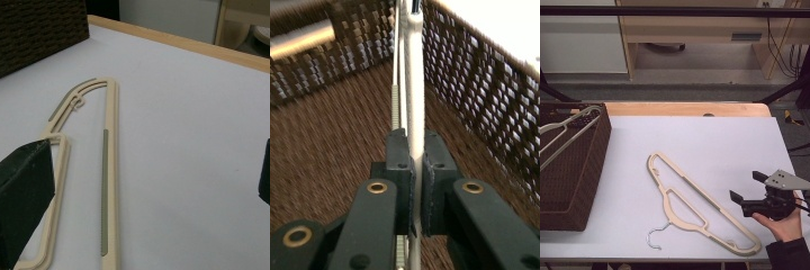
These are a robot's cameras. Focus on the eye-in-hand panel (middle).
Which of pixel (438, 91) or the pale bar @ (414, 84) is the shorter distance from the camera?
The pale bar @ (414, 84)
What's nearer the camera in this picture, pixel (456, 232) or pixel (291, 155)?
Pixel (456, 232)
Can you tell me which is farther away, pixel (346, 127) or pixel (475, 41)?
Pixel (346, 127)
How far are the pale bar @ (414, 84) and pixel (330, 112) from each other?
~0.25 metres
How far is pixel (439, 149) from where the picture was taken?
~0.09 metres
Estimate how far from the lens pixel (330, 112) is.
~0.31 metres
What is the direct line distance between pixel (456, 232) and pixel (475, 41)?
~0.20 metres
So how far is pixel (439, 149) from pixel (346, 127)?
~0.23 metres
